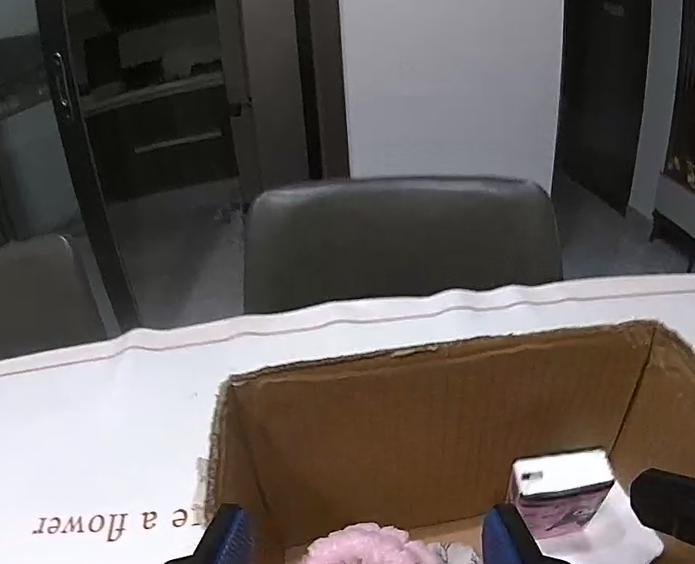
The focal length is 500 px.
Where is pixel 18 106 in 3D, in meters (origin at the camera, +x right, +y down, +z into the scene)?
(-1.004, -0.604, 1.242)

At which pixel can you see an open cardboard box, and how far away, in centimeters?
(422, 404), 23.4 centimeters

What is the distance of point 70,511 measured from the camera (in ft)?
1.049

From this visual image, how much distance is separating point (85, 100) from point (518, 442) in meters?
3.558

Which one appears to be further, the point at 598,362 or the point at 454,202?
the point at 454,202

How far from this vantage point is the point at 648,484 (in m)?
0.122

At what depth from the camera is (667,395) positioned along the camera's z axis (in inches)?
8.83

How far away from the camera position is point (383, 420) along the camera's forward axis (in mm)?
236

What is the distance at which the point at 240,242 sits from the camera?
2.355 meters

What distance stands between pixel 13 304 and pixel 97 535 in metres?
0.369

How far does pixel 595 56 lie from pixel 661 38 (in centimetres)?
70.4

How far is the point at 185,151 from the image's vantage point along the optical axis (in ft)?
9.986

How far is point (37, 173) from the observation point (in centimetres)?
133.0

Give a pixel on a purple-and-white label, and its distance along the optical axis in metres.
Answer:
(568, 493), 0.217 metres

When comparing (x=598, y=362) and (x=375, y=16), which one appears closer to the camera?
(x=598, y=362)

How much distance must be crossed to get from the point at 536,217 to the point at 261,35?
1054 millimetres

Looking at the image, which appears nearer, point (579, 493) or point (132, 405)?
point (579, 493)

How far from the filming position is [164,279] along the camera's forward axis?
7.050ft

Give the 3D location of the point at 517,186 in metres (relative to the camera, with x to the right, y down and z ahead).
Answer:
(0.197, -0.119, 0.562)
